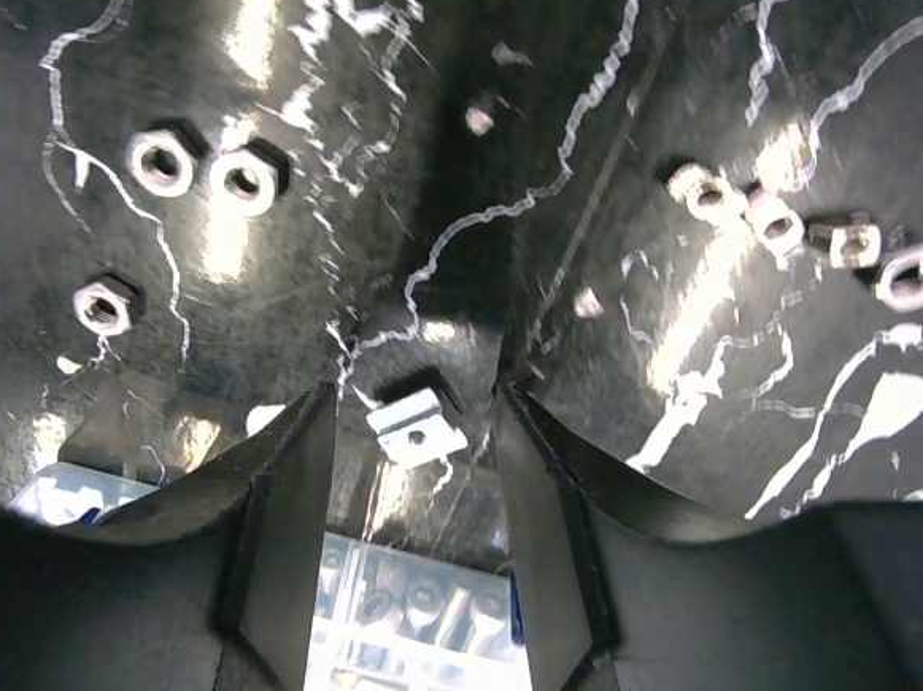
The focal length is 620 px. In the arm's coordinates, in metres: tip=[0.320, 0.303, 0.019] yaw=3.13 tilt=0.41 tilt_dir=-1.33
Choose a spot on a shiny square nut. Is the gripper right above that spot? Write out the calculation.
Shiny square nut: at (776, 226)
Spot straight below the gripper: (416, 383)
Error right in the picture: about 0.076 m
Error up in the picture: about 0.043 m
Picture right, in the arm's axes = (cos(yaw), sin(yaw)) = (cos(3.13), sin(3.13)) = (-1.000, 0.012)
Picture up, in the arm's axes = (-sin(yaw), cos(yaw)) = (-0.012, -1.000)
Move = error right * picture right + error up * picture up = 0.076 * (-1.000, 0.012) + 0.043 * (-0.012, -1.000) = (-0.077, -0.042) m
New position = tip + move = (0.320, 0.303) + (-0.077, -0.042) = (0.243, 0.261) m
Length of the move = sqrt((-0.077)^2 + (-0.042)^2) = 0.088 m
Lined up (within 0.02 m)? 0.088 >= 0.02, so no
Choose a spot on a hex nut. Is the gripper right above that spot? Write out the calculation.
Hex nut: at (105, 305)
Spot straight below the gripper: (416, 383)
Error right in the picture: about -0.078 m
Error up in the picture: about 0.018 m
Picture right, in the arm's axes = (cos(yaw), sin(yaw)) = (cos(3.13), sin(3.13)) = (-1.000, 0.012)
Picture up, in the arm's axes = (-sin(yaw), cos(yaw)) = (-0.012, -1.000)
Move = error right * picture right + error up * picture up = -0.078 * (-1.000, 0.012) + 0.018 * (-0.012, -1.000) = (0.078, -0.019) m
New position = tip + move = (0.320, 0.303) + (0.078, -0.019) = (0.398, 0.284) m
Length of the move = sqrt(0.078^2 + (-0.019)^2) = 0.080 m
Lined up (within 0.02 m)? 0.080 >= 0.02, so no
